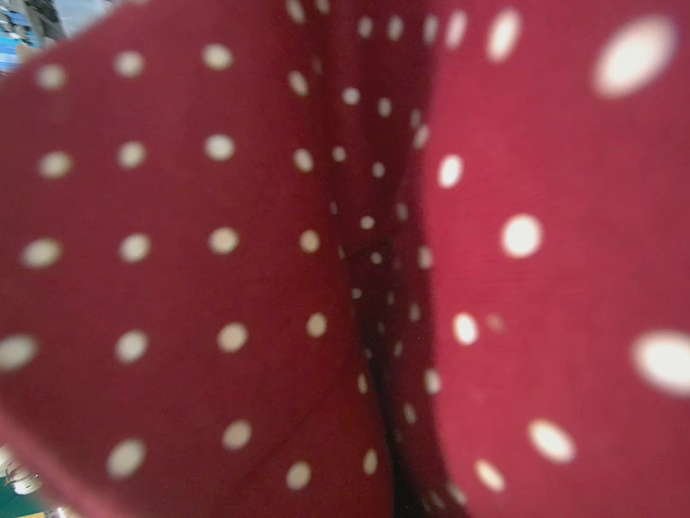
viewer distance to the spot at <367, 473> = 6.3 cm
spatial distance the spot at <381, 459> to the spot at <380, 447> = 0.2 cm
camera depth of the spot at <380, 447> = 6.8 cm
